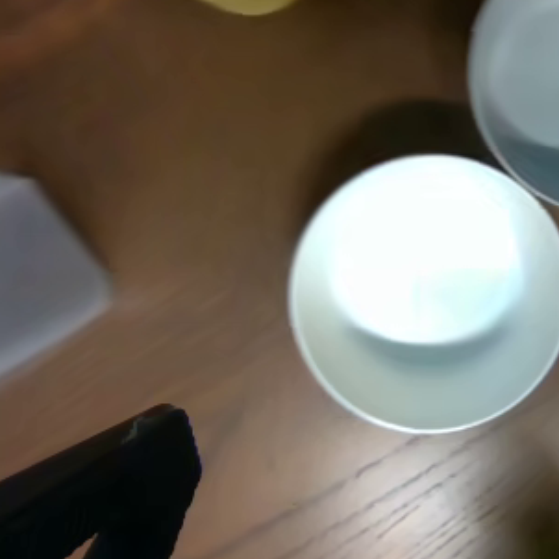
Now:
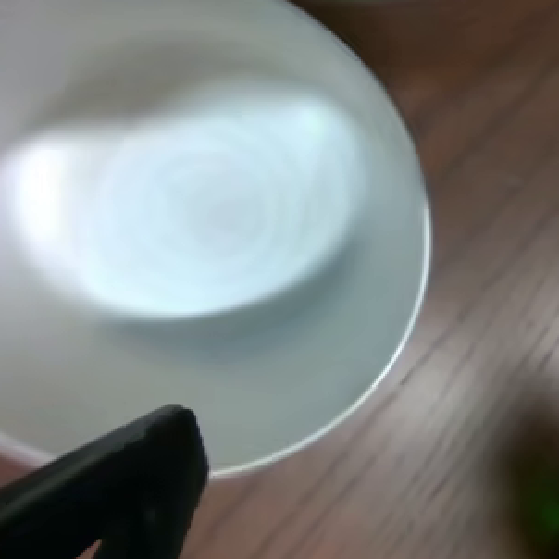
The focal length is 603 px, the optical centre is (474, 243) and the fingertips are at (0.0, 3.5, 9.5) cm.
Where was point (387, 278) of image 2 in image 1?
[518, 356]
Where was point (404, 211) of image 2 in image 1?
[550, 317]
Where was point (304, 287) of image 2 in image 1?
[460, 346]
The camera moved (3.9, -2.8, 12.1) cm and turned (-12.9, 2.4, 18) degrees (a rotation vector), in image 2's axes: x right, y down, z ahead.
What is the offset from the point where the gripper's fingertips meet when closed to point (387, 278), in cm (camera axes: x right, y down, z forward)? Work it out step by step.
Match in image 1: (518, 356)
Lens distortion: small
Corrected for the turn = (518, 356) rotated by (12.9, -2.4, -18) degrees = (504, 206)
Shift in x = 504 - 387 = 117 px
Pixels from centre = 504 - 474 = 30 px
Depth = (focal length * move right - pixels from centre * move ahead) / shift = (603 * 3.9 - 30 * 12.1) / 117 = (2351.7 - 363) / 117 = 1988.7 / 117 = 17.0 cm
Right of the camera = (x - centre x) * depth / focal length = (387 - 474) * 17.0 / 603 = -2.5 cm
Down from the camera = (y - centre y) * depth / focal length = (278 - 243) * 17.0 / 603 = 1.0 cm
Offset = (right, down, depth) - fingertips = (-2.5, 1.0, 17.0) - (0.0, 3.5, 9.5) = (-2.5, -2.5, 7.5) cm
Between the fingers? no
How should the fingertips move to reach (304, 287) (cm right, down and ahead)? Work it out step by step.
Match in image 1: (460, 346)
Lens distortion: small
Corrected for the turn = (460, 346) rotated by (12.9, -2.4, -18) degrees = (446, 215)
Shift in x = 446 - 304 = 142 px
Pixels from centre = 446 - 474 = -28 px
Depth = (focal length * move right - pixels from centre * move ahead) / shift = (603 * 3.9 - (-28) * 12.1) / 142 = (2351.7 - (-338.8)) / 142 = 2690.5 / 142 = 18.9 cm
Right of the camera = (x - centre x) * depth / focal length = (304 - 474) * 18.9 / 603 = -5.3 cm
Down from the camera = (y - centre y) * depth / focal length = (287 - 243) * 18.9 / 603 = 1.4 cm
Offset = (right, down, depth) - fingertips = (-5.3, 1.4, 18.9) - (0.0, 3.5, 9.5) = (-5.3, -2.1, 9.4) cm
Between the fingers? no
